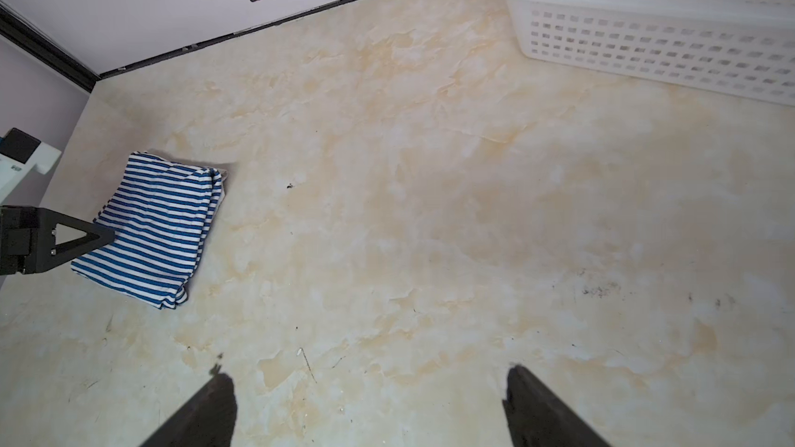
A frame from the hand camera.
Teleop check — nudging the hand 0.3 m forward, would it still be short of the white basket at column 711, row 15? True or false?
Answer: false
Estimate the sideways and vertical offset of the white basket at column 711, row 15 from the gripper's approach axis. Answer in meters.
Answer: right by 0.218, then up by 0.104
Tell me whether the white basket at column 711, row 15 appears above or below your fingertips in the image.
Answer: above
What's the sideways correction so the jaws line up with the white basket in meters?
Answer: right by 0.218
